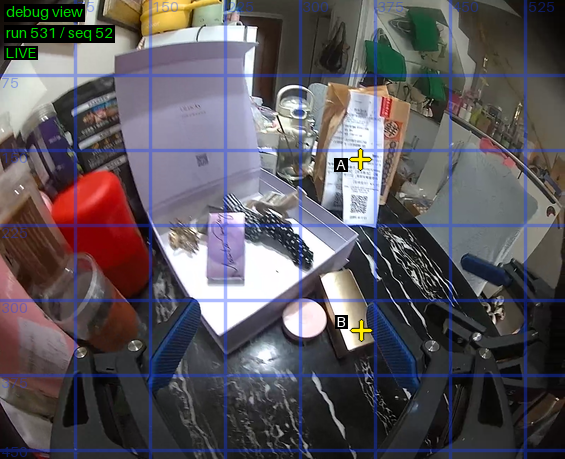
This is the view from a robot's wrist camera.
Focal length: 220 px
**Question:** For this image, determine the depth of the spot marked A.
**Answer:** I'd say 351 millimeters.

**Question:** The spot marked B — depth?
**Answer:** I'd estimate 211 millimeters.

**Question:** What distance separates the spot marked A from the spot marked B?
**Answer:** About 285 millimeters.

